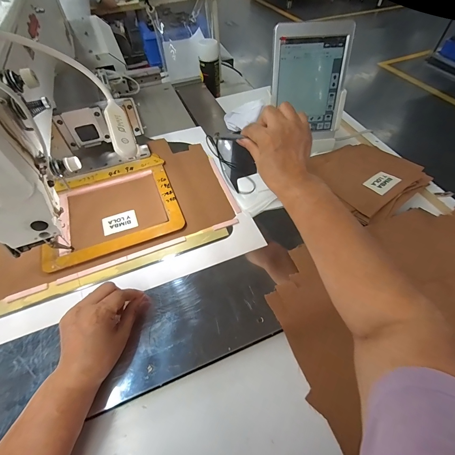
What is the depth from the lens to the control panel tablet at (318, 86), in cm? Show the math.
Opposite edges: (320, 21), (314, 153)
True size across the view ≈ 26.4 cm
Apparent size = √((320 − 314)² + (153 − 21)²) = 132 px
Focal length ≈ 250 px
Depth = focal length × true size / apparent size = 250 × 26.4 / 132 = 50.0 cm
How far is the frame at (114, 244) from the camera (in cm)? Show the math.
Opposite edges: (40, 259), (182, 211)
True size across the view ≈ 28.3 cm
Apparent size = √((182 − 40)² + (259 − 211)²) = 150 px
Depth = focal length × true size / apparent size = 250 × 28.3 / 150 = 47.2 cm
